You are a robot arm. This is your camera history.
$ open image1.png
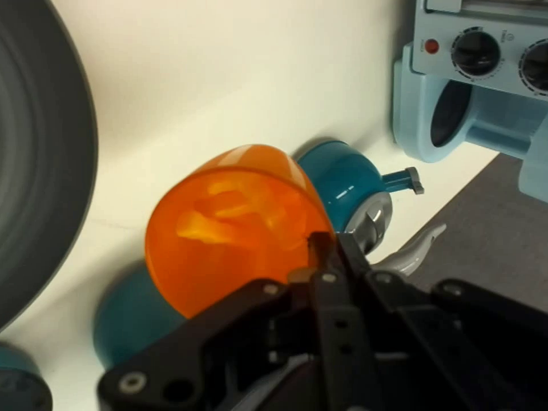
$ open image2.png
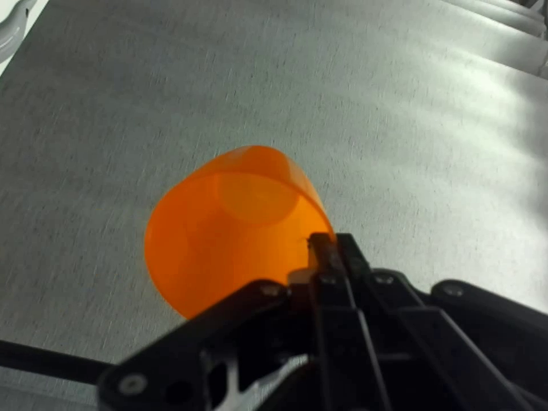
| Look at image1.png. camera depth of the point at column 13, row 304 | 24.0 centimetres |
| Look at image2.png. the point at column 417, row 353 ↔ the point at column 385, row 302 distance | 2.4 centimetres |
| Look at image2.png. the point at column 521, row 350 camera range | 10.7 centimetres |
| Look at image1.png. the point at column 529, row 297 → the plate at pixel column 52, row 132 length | 118.2 centimetres |
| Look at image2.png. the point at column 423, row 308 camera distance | 10.7 centimetres |
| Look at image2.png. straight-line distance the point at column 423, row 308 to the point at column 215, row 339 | 5.2 centimetres |
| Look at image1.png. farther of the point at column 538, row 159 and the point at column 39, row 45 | the point at column 538, row 159 |
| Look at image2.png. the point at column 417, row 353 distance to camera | 9.4 centimetres |
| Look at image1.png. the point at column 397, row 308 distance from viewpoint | 10.9 centimetres |
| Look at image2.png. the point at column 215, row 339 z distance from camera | 9.9 centimetres |
